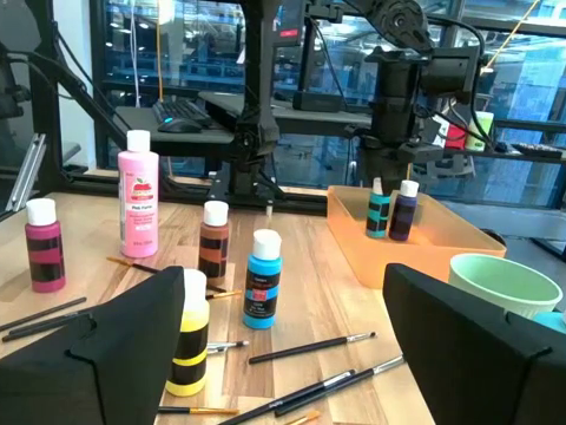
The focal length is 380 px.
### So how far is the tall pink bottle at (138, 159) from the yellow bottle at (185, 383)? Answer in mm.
273

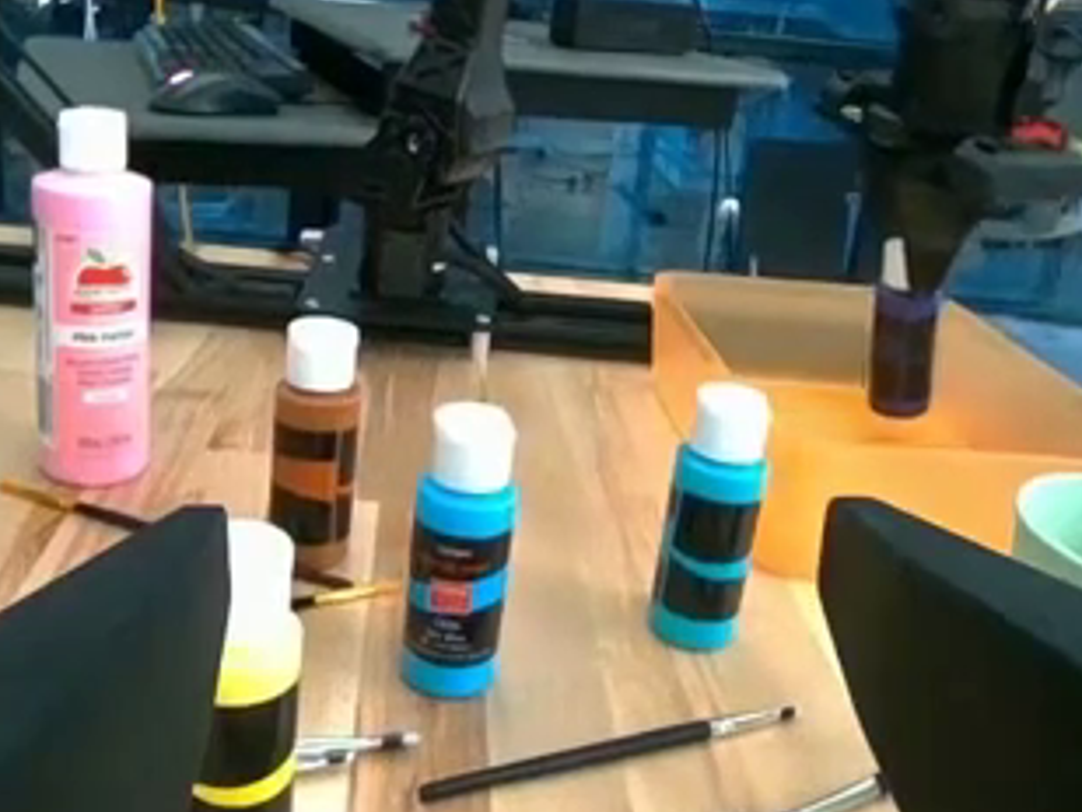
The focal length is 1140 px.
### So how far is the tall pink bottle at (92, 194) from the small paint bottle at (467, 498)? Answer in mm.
214

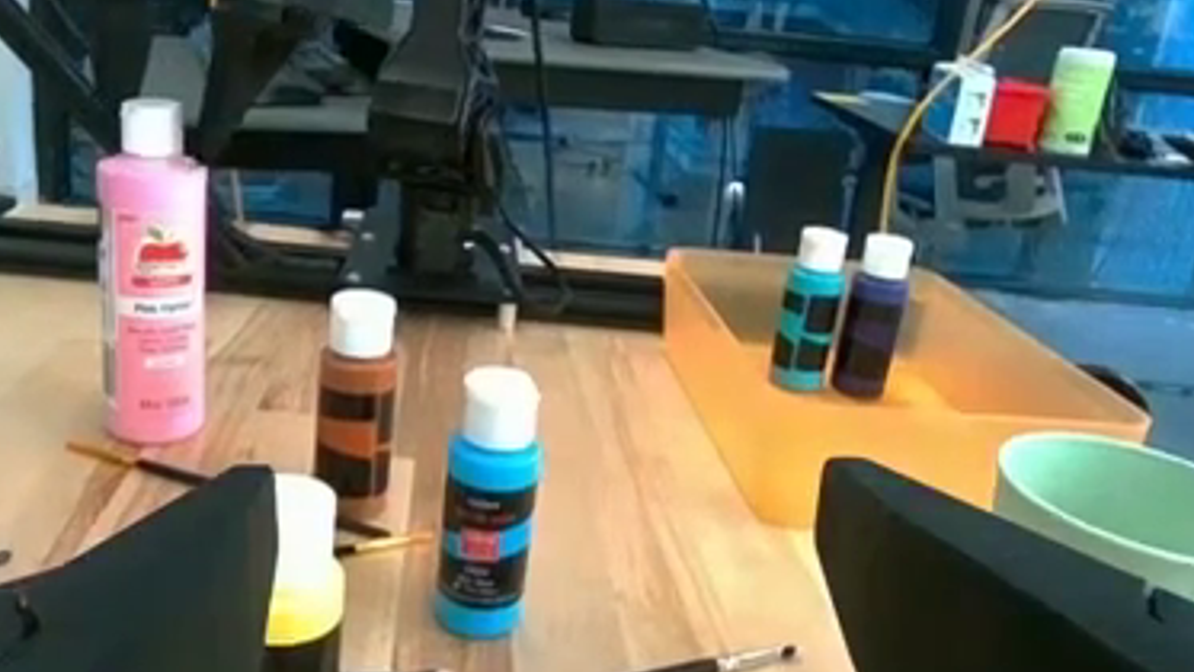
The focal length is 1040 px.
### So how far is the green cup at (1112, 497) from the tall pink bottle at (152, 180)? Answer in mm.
398

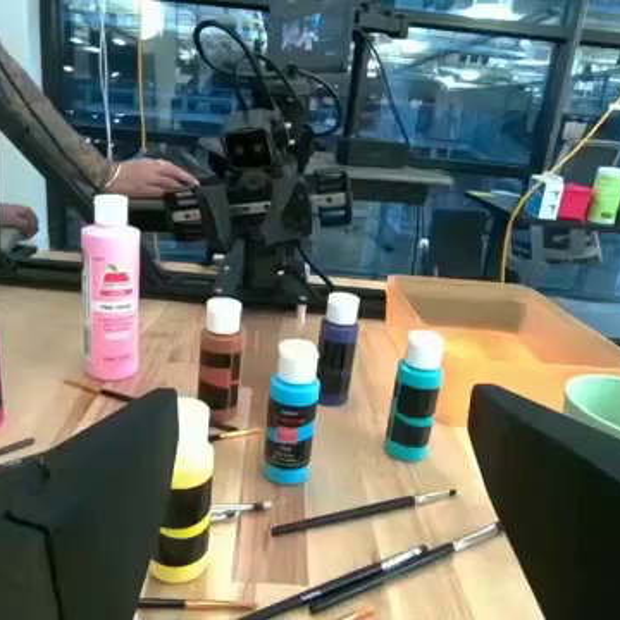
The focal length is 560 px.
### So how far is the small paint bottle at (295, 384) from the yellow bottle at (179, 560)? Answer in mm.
125

